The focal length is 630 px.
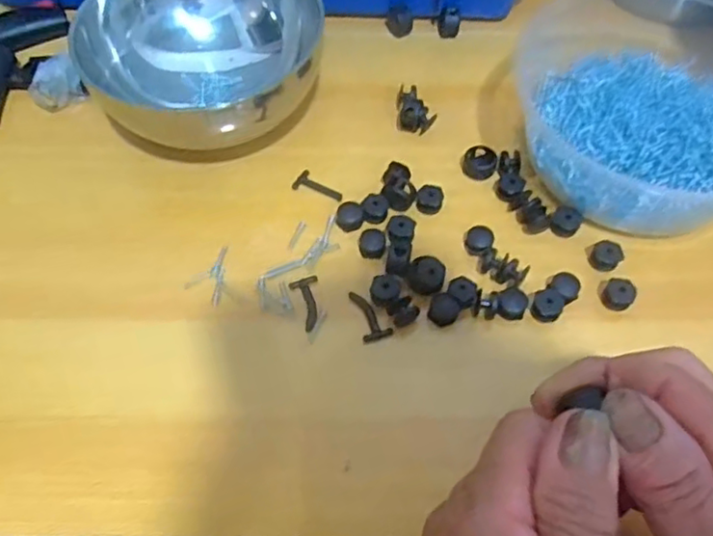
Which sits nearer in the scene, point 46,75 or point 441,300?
point 441,300

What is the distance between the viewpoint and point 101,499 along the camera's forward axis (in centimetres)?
24.8

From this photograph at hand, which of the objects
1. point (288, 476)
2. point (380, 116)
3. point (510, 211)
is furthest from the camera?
point (380, 116)

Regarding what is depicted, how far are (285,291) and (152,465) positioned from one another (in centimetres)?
9.4

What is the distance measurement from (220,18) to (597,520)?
0.301 meters

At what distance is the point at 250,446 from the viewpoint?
25.9cm

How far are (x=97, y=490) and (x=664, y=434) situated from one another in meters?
0.208

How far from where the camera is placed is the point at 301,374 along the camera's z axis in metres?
0.274

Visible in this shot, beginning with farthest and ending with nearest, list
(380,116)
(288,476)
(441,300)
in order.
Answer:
(380,116) → (441,300) → (288,476)

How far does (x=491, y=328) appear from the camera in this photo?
11.47 inches

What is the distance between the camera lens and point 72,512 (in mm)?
245

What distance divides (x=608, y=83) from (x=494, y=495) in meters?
0.256

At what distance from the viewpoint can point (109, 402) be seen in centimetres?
27.3

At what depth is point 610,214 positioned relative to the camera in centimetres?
30.4

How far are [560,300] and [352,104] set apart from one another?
0.164 metres

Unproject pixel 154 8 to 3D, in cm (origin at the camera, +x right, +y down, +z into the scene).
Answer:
(-10.6, -13.7, 33.0)

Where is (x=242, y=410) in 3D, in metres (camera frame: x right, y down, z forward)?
(-0.049, 0.061, 0.267)

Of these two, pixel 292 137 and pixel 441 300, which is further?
pixel 292 137

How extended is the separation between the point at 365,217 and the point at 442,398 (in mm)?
99

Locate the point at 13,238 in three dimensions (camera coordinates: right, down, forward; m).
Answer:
(-0.172, -0.015, 0.315)

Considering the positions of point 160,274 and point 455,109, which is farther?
point 455,109

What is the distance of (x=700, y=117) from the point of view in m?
0.330

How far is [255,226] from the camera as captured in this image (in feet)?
1.045
